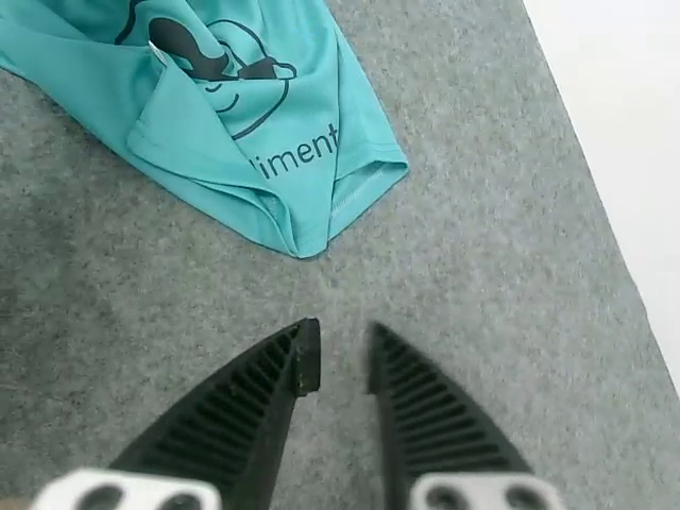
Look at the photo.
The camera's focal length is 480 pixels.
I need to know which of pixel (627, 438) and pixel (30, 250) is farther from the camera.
Pixel (627, 438)
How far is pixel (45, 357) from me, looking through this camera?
Approximately 10.8 inches
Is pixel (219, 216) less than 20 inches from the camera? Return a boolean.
True
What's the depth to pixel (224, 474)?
Approximately 3.2 inches
